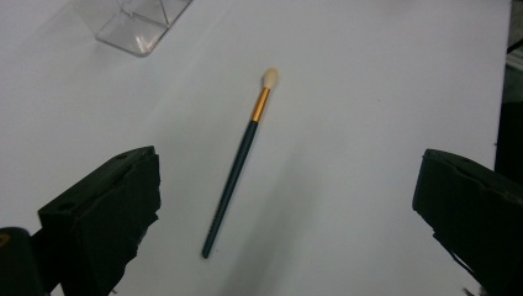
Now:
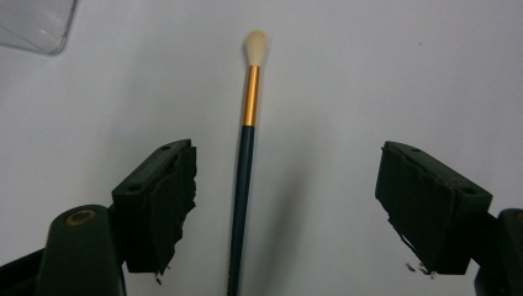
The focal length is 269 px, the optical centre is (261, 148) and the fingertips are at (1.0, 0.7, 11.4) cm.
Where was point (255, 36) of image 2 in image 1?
[271, 71]
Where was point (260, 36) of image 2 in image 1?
[274, 71]
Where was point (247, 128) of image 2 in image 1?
[253, 123]
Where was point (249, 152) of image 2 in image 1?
[251, 137]
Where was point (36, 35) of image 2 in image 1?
[134, 42]
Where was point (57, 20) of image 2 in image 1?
[152, 37]
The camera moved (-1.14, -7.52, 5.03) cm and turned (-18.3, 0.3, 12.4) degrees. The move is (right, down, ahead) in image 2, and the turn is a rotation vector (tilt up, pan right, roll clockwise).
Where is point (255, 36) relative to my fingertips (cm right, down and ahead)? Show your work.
Match in image 1: (271, 71)
Lens distortion: small
Corrected for the turn = (271, 71) rotated by (18.3, -0.3, -12.4) degrees = (241, -35)
Disparity in y = -35 - 36 = -71 px
Pixels from centre = -35 - 148 = -183 px
Depth = (focal length * move down - pixels from centre * move ahead) / disparity = (269 * (-7.52) - (-183) * 5.03) / (-71) = (-2022.88 - (-920.49)) / (-71) = -1102.39 / (-71) = 15.5 cm
Right of the camera = (x - centre x) * depth / focal length = (255 - 261) * 15.5 / 269 = -0.3 cm
Down from the camera = (y - centre y) * depth / focal length = (36 - 148) * 15.5 / 269 = -6.5 cm
From the fingertips = (right, down, depth) - fingertips = (-0.3, -6.5, 15.5) - (1.0, 0.7, 11.4) = (-1.3, -7.2, 4.1) cm
Between the fingers? no
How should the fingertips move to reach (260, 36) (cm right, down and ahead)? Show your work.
Match in image 1: (274, 71)
Lens distortion: small
Corrected for the turn = (274, 71) rotated by (18.3, -0.3, -12.4) degrees = (245, -36)
Disparity in y = -36 - 36 = -72 px
Pixels from centre = -36 - 148 = -184 px
Depth = (focal length * move down - pixels from centre * move ahead) / disparity = (269 * (-7.52) - (-184) * 5.03) / (-72) = (-2022.88 - (-925.52)) / (-72) = -1097.36 / (-72) = 15.2 cm
Right of the camera = (x - centre x) * depth / focal length = (260 - 261) * 15.2 / 269 = -0.1 cm
Down from the camera = (y - centre y) * depth / focal length = (36 - 148) * 15.2 / 269 = -6.3 cm
From the fingertips = (right, down, depth) - fingertips = (-0.1, -6.3, 15.2) - (1.0, 0.7, 11.4) = (-1.1, -7.0, 3.8) cm
Between the fingers? no
